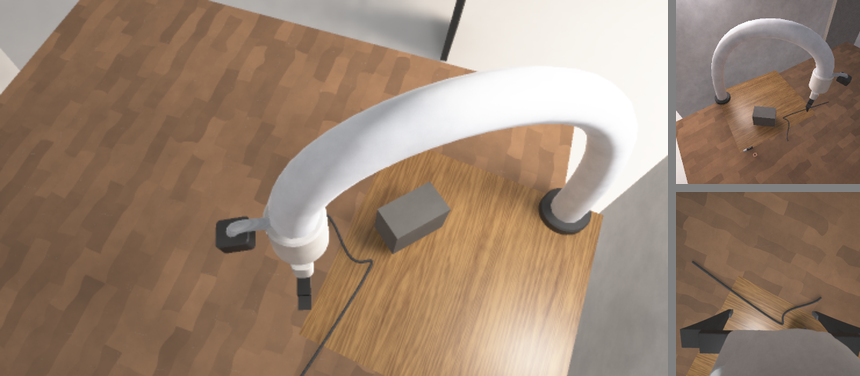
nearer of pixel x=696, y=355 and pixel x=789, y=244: pixel x=789, y=244
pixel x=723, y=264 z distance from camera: 30 centimetres
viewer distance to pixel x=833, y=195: 28 centimetres
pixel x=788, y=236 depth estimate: 29 centimetres
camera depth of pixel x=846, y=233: 30 centimetres
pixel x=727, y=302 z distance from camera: 32 centimetres
